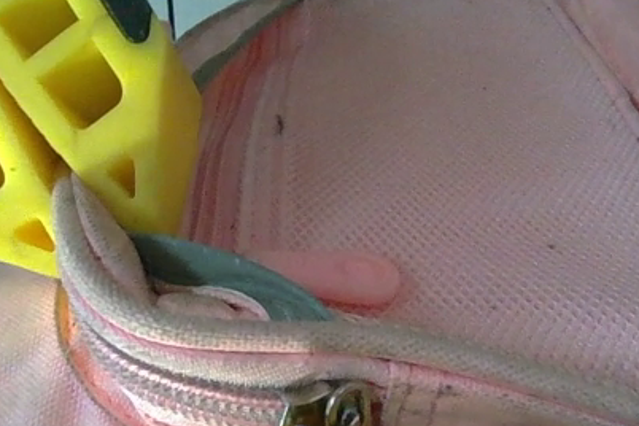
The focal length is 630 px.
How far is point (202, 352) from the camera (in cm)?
8.1
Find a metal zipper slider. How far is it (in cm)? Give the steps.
Position in the image: (328, 417)
Opposite edges: (283, 416), (371, 416)
Apparent span = 371 - 283 = 88 px
Actual span ≈ 1.2 cm
Distance from the camera = focal length × actual span / apparent span = 630 × 1.2 / 88 = 8.6 cm
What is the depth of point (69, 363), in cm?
10.6
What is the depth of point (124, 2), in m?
0.10
